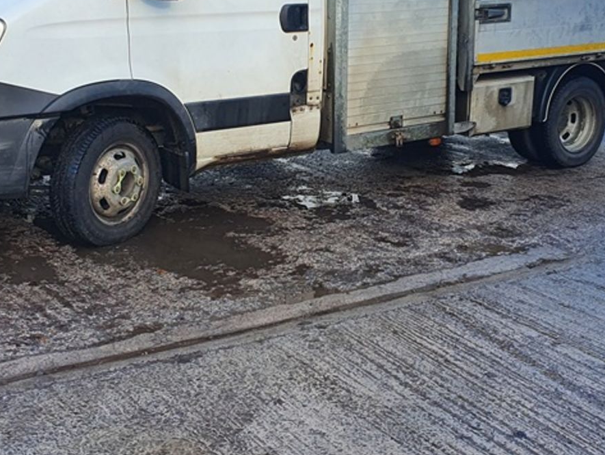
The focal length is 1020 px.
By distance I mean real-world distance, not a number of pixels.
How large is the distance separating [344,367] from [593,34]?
4.81 meters

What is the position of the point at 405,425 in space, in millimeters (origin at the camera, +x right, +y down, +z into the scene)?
(404, 770, 4100)

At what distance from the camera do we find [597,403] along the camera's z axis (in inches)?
170

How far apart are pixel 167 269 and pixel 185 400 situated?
169 centimetres

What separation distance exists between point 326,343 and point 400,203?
2.72 m

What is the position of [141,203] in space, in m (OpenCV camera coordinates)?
(-0.97, -0.15, 6.15)

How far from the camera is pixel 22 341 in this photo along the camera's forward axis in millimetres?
4816

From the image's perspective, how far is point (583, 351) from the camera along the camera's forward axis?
487 centimetres

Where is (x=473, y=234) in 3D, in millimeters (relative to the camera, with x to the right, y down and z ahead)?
(1123, 41, 6717)

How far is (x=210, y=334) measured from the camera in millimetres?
4969

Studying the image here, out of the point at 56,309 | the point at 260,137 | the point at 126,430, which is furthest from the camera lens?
the point at 260,137

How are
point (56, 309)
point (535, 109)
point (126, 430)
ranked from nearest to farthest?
point (126, 430), point (56, 309), point (535, 109)

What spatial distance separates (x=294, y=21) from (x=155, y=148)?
3.98ft

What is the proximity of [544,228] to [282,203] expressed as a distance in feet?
6.05

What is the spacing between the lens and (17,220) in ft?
21.7

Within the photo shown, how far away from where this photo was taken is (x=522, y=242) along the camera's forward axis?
6564 mm

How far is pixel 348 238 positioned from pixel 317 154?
258cm

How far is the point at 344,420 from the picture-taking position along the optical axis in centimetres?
413

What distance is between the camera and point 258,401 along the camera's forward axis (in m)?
4.27

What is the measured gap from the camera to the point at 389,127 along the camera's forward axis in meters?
7.14

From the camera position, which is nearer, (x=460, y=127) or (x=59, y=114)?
(x=59, y=114)

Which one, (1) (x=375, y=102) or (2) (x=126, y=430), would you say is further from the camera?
(1) (x=375, y=102)

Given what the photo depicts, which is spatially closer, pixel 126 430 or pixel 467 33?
pixel 126 430
